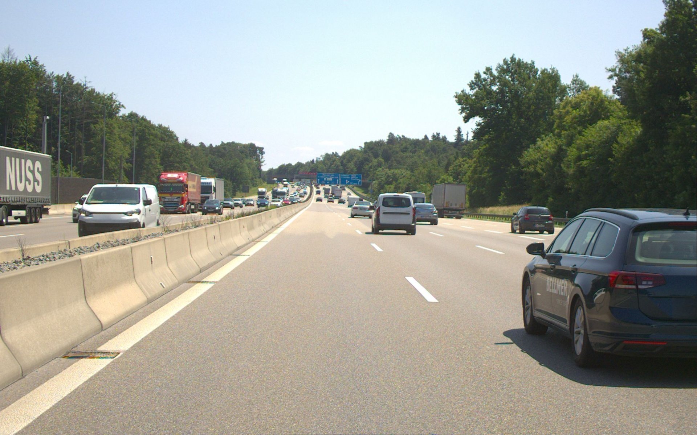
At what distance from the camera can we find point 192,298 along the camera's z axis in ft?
60.1

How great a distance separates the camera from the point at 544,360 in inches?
473

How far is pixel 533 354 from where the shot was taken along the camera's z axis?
1239 cm

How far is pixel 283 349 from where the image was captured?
12.5 metres

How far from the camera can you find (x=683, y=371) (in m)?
8.87

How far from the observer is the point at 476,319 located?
15983 mm

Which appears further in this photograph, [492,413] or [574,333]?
[574,333]

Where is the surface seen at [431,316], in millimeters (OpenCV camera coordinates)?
(1122, 1346, 16323)

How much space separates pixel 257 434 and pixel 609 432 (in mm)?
2342

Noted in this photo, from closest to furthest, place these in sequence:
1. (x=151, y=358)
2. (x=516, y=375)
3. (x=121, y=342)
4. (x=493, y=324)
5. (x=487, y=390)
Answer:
(x=487, y=390) → (x=516, y=375) → (x=151, y=358) → (x=121, y=342) → (x=493, y=324)

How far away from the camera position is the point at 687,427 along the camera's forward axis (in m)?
8.48

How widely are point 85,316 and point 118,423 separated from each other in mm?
4574

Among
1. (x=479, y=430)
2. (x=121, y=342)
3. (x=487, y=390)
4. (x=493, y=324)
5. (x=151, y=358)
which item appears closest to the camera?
(x=479, y=430)

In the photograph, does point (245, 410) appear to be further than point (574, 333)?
No

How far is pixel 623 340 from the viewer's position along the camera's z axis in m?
9.83

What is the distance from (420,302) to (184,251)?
5.01 metres

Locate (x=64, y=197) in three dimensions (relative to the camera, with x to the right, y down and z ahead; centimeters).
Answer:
(-1701, -95, 7515)

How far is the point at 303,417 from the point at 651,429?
2384mm

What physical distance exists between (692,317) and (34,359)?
5.39 m

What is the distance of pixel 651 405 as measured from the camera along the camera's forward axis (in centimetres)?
945

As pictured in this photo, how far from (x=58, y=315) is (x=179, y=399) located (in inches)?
115

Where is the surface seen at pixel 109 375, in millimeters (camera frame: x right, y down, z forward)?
(-2013, 1376, 10597)

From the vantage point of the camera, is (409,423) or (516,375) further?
(516,375)
